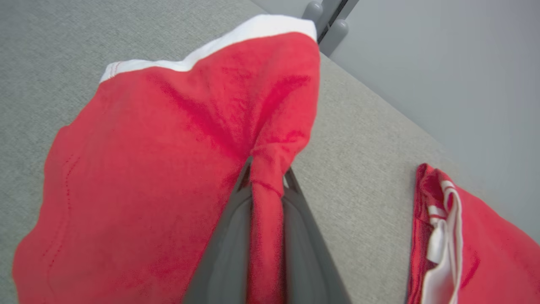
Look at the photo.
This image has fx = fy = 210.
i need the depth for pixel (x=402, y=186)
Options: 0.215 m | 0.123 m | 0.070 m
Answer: 0.215 m
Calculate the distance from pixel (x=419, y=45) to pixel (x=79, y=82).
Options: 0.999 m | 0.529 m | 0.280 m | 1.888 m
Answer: 0.529 m
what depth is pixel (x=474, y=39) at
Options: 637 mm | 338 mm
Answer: 338 mm
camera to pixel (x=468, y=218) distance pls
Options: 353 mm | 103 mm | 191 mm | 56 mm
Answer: 191 mm
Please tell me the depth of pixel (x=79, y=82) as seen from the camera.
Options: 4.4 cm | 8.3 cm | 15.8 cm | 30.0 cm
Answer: 15.8 cm
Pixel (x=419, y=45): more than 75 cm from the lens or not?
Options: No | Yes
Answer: No
